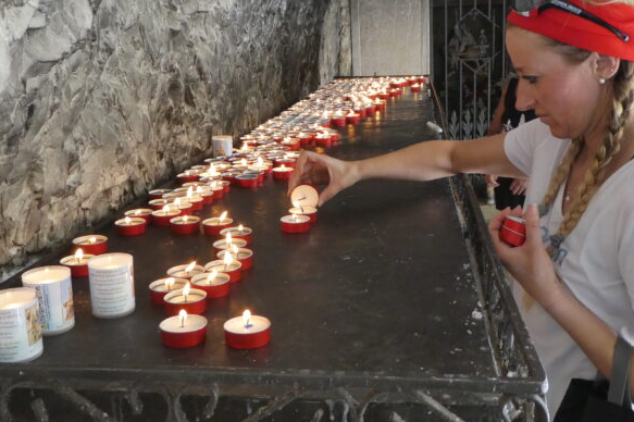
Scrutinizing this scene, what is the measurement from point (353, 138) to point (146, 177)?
131 centimetres

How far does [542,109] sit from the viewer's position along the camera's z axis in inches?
56.0

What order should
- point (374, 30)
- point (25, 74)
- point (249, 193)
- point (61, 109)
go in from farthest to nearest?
point (374, 30) > point (249, 193) > point (61, 109) > point (25, 74)

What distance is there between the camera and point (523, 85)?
4.66 feet

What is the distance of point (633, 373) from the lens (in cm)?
123

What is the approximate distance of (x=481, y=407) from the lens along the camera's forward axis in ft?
3.63

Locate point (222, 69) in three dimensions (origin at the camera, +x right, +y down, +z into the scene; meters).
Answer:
(-0.53, -0.80, 3.76)

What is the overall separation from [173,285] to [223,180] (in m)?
1.15

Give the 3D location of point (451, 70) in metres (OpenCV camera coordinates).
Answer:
(2.06, -2.16, 10.19)

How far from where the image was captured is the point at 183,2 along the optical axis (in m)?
2.93

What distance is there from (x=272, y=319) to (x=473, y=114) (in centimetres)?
855

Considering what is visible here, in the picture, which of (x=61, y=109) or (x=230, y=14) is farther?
(x=230, y=14)

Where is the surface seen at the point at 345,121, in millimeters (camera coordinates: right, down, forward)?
(176, -558, 4149)

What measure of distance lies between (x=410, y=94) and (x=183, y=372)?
5.11 m

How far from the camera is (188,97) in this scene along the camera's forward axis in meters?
3.16

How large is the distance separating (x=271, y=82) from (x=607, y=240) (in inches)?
169

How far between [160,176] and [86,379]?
1723mm

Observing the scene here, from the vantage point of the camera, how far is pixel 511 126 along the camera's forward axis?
4.51 metres

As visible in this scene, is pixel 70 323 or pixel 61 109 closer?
pixel 70 323

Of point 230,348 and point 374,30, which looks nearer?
point 230,348

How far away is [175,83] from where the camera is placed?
9.69 feet

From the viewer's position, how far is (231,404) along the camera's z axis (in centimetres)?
116

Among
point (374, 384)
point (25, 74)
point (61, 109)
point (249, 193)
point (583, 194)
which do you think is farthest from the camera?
point (249, 193)
